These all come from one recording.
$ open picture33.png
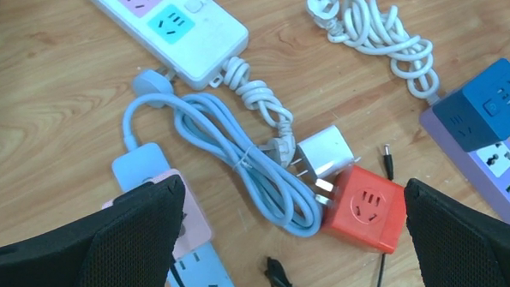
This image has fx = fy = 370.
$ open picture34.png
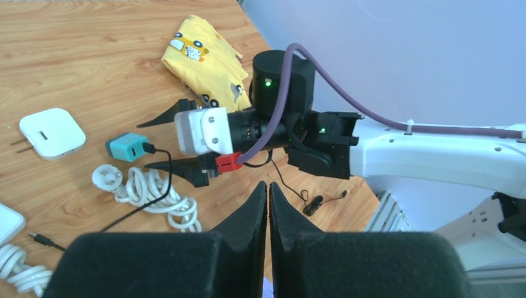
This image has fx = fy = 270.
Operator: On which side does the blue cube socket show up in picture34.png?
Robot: left
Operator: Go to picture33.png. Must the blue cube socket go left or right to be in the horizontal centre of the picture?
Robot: left
